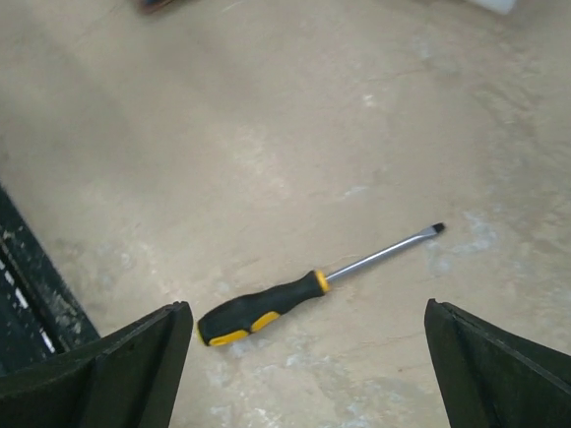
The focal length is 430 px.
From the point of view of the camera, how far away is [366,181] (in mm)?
338

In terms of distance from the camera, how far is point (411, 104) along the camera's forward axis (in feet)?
1.124

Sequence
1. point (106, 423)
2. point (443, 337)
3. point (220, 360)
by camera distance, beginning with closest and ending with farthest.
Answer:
point (106, 423) < point (443, 337) < point (220, 360)

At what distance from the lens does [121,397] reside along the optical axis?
96 millimetres

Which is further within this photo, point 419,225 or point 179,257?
point 179,257

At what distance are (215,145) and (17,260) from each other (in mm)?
201

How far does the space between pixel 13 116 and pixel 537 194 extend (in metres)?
0.462

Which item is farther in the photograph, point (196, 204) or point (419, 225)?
point (196, 204)

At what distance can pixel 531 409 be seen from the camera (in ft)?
0.240

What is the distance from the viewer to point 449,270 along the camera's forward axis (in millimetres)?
314

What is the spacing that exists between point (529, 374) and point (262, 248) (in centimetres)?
27.7

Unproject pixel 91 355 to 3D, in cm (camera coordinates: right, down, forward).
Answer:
(-4.1, 3.0, 9.3)

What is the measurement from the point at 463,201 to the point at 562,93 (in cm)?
11.8

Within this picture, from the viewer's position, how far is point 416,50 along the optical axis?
350 millimetres

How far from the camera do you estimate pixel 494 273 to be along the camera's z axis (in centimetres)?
30.8

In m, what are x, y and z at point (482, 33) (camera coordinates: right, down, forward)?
(0.164, -0.149, 0.342)

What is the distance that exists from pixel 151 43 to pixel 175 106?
0.069 m

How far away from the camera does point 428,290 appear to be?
31.5 cm

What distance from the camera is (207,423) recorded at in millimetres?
329

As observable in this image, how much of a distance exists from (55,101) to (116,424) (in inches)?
15.26

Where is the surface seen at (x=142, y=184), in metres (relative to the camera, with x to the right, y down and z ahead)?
(-0.122, -0.025, 0.375)

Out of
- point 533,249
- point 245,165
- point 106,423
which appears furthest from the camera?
point 245,165

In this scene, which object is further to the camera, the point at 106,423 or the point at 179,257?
the point at 179,257
